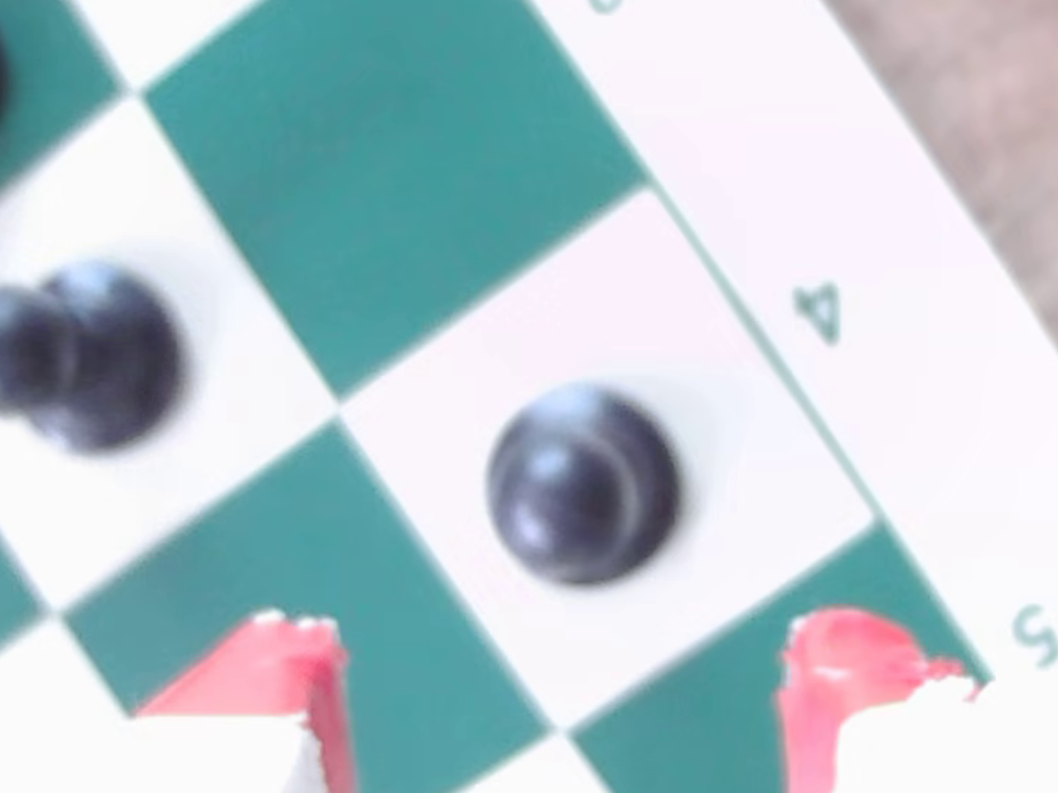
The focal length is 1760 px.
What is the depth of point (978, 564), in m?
0.163
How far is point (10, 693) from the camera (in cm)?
16.7
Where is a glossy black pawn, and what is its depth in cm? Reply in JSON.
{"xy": [580, 458], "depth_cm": 14.9}
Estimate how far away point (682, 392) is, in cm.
16.4
